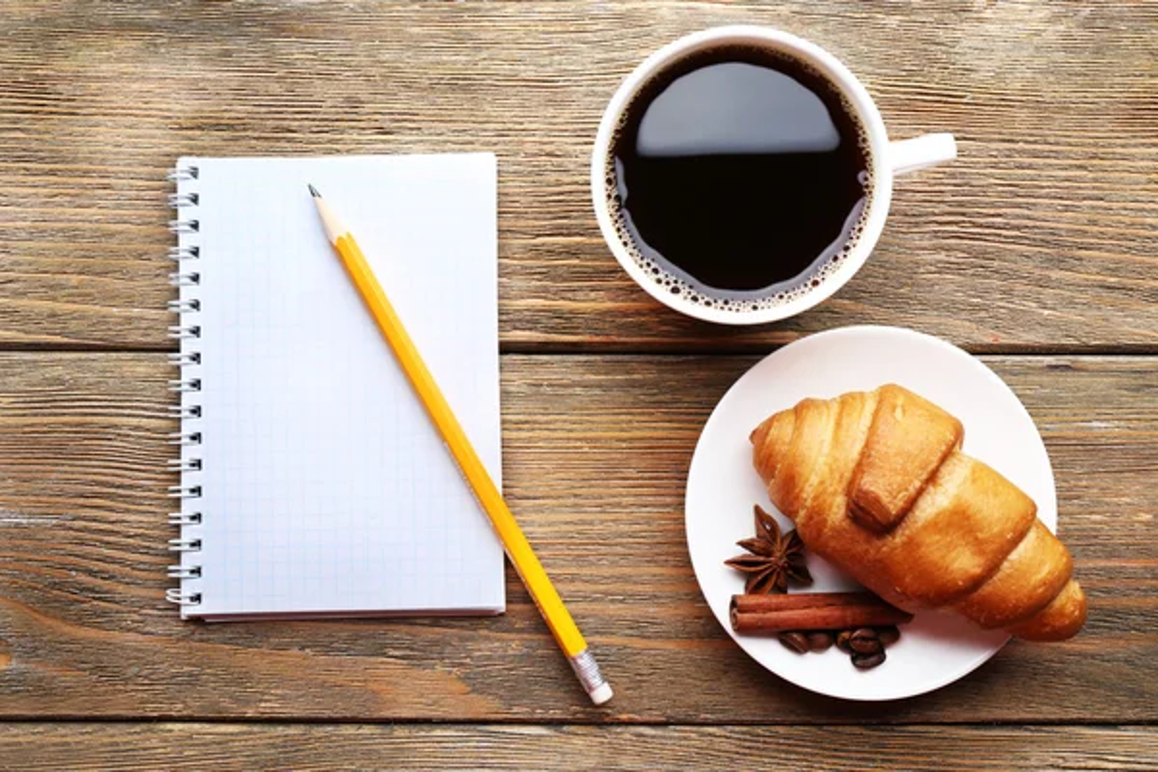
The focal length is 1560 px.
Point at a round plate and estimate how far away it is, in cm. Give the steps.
Pixel: (744, 489)
Edge pixels: (809, 686), (894, 330)
Apparent size = √((894 - 809)² + (686 - 330)²) = 366 px
True size ≈ 11.5 cm
Distance from the camera = focal length × true size / apparent size = 1560 × 11.5 / 366 = 49.0 cm
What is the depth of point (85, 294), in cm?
51.2
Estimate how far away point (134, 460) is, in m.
0.511
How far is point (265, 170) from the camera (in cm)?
50.7
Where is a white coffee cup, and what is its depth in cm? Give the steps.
Pixel: (865, 116)
Edge pixels: (591, 186), (954, 151)
Apparent size = √((954 - 591)² + (186 - 151)²) = 365 px
True size ≈ 10.9 cm
Distance from the camera = focal length × true size / apparent size = 1560 × 10.9 / 365 = 46.6 cm
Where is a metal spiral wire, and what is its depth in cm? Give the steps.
Pixel: (186, 388)
Edge pixels: (186, 165), (186, 605)
Apparent size = 605 - 165 = 440 px
True size ≈ 14.3 cm
Distance from the camera = focal length × true size / apparent size = 1560 × 14.3 / 440 = 50.7 cm
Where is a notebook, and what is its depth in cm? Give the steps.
Pixel: (330, 390)
Edge pixels: (327, 614), (334, 159)
Apparent size = √((334 - 327)² + (614 - 159)²) = 455 px
True size ≈ 14.8 cm
Distance from the camera = focal length × true size / apparent size = 1560 × 14.8 / 455 = 50.7 cm
